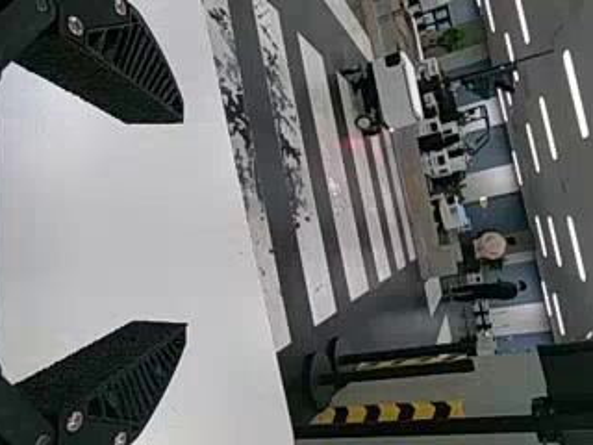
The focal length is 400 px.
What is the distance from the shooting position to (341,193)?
3.489m

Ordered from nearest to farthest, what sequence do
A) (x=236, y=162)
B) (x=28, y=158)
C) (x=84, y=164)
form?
(x=28, y=158)
(x=84, y=164)
(x=236, y=162)

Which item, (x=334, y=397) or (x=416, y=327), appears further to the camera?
(x=416, y=327)

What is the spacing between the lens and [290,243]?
242.2cm

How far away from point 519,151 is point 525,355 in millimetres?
11092

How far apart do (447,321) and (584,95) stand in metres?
4.804

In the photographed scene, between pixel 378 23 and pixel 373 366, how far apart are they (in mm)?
5788

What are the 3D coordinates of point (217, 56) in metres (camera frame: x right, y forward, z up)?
(-0.403, 2.117, 0.861)

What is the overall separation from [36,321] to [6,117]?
165mm

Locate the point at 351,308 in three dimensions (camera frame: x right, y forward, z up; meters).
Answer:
(0.435, 3.143, -0.678)

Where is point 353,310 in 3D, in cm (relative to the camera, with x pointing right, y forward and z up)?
(45.3, 316.5, -69.8)

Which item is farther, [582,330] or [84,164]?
[582,330]

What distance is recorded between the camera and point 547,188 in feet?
28.573

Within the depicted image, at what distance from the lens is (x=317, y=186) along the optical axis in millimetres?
3034

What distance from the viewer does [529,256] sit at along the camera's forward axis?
1309.5 cm

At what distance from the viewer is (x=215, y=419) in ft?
1.560

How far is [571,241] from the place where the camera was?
7499 millimetres

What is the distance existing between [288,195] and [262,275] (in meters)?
0.649

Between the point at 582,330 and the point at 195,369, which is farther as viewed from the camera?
the point at 582,330

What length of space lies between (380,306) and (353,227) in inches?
35.72

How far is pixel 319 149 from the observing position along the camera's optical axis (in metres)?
3.228

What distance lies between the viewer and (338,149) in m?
3.676

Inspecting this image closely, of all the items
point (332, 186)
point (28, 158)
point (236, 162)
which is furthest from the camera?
point (332, 186)
